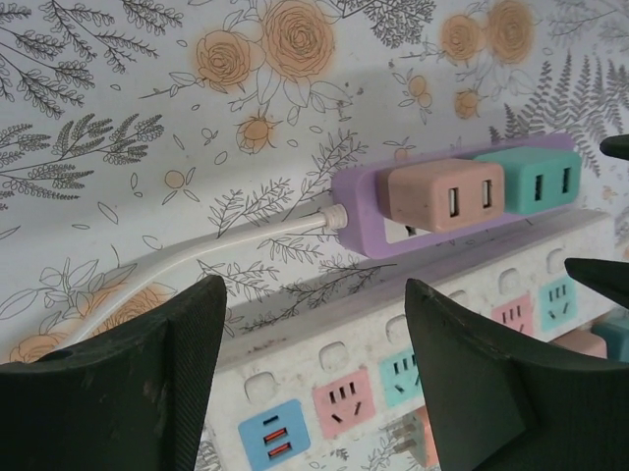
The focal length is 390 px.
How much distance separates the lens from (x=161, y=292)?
201 millimetres

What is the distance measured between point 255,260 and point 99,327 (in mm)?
85

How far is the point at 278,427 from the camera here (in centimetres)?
20.4

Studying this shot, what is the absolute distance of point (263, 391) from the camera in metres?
0.198

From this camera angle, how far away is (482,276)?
0.237m

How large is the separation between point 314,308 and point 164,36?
16.4cm

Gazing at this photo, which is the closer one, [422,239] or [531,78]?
[422,239]

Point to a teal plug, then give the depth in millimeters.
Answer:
(531, 177), 174 millimeters

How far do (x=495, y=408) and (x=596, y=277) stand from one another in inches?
5.56

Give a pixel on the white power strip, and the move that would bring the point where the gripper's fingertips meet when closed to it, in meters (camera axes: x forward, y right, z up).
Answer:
(393, 378), offset (0.077, 0.048, -0.065)

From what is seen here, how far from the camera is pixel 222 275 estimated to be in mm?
211

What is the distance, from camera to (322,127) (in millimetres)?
216

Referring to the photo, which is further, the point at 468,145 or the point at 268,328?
the point at 468,145

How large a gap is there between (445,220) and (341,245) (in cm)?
8.2

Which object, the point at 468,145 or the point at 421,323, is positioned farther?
the point at 468,145

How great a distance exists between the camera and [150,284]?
19.8cm

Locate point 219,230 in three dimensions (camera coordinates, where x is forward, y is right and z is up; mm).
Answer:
(206, -49, 3)

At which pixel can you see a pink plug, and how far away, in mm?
[444,194], 159 mm

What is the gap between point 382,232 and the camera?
20.6cm

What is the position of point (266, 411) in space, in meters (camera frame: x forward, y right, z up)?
(0.200, -0.023, -0.092)
